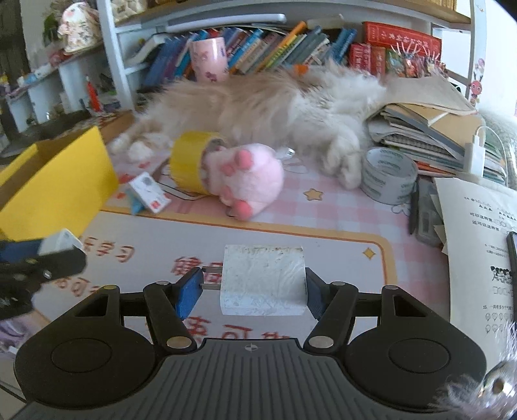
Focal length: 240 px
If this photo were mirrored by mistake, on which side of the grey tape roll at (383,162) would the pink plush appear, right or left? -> right
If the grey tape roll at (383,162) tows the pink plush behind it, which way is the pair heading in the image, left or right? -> right
